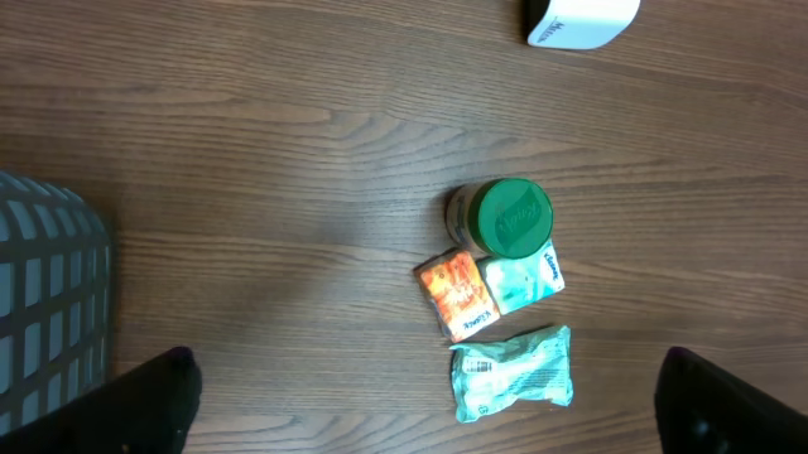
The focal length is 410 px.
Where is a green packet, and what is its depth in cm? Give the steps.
Location: (514, 370)
Opposite edges: (452, 384), (569, 364)
Apparent size = sqrt((569 - 452)^2 + (384 - 364)^2) = 119 px
Real size ≈ 11.6 cm
Distance = focal length * real size / apparent size = 410 * 11.6 / 119 = 40.0 cm
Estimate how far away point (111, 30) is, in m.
0.34
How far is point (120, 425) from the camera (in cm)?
6.9
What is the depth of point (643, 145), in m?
0.44
